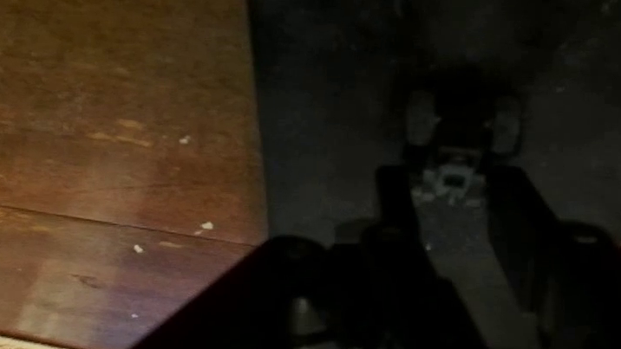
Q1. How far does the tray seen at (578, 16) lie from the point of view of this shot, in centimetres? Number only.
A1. 13.6

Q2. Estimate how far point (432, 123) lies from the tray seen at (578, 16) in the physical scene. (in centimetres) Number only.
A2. 4.2

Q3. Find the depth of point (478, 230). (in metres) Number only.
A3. 0.190

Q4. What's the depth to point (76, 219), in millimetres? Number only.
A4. 246

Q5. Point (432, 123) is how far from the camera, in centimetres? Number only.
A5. 15.8

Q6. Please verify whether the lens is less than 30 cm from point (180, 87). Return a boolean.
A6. True

